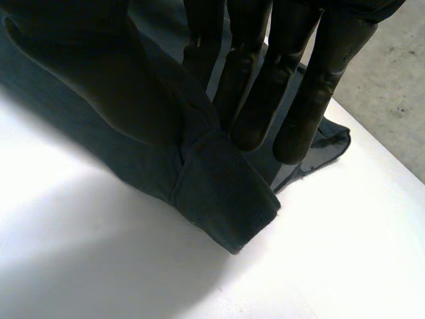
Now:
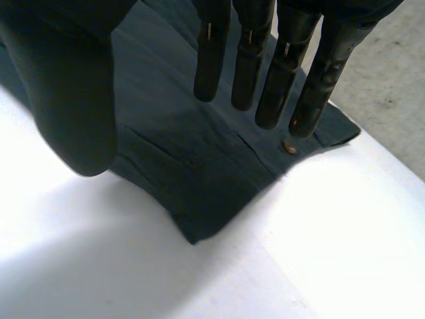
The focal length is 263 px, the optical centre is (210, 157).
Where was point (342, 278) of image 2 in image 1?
[322, 252]
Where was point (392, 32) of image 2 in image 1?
[407, 42]
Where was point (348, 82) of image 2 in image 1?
[361, 90]
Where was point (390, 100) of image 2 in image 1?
[402, 109]
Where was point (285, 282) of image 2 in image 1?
[263, 243]
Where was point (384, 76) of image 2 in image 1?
[397, 85]
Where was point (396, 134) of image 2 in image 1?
[407, 143]
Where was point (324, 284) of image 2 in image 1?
[301, 253]
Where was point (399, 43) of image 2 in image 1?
[414, 53]
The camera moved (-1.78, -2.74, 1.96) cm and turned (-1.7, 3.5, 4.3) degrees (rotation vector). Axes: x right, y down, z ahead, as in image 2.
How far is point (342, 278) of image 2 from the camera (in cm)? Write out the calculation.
Match in image 1: (322, 252)
Lens distortion: small
Without the rotation = (322, 252) rotated by (1.7, -3.5, -4.3) degrees = (309, 233)
Disparity in y = 233 - 278 = -45 px
Pixels from centre = 233 - 157 = 76 px
Depth = (focal length · move down - pixels from centre · move ahead) / disparity = (263 · (-2.74) - 76 · 1.96) / (-45) = (-720.62 - 148.96) / (-45) = -869.58 / (-45) = 19.3 cm
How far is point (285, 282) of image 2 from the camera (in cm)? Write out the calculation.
Match in image 1: (263, 243)
Lens distortion: small
Without the rotation = (263, 243) rotated by (1.7, -3.5, -4.3) degrees = (252, 230)
Disparity in y = 230 - 282 = -52 px
Pixels from centre = 230 - 157 = 73 px
Depth = (focal length · move down - pixels from centre · move ahead) / disparity = (263 · (-2.74) - 73 · 1.96) / (-52) = (-720.62 - 143.08) / (-52) = -863.7 / (-52) = 16.6 cm
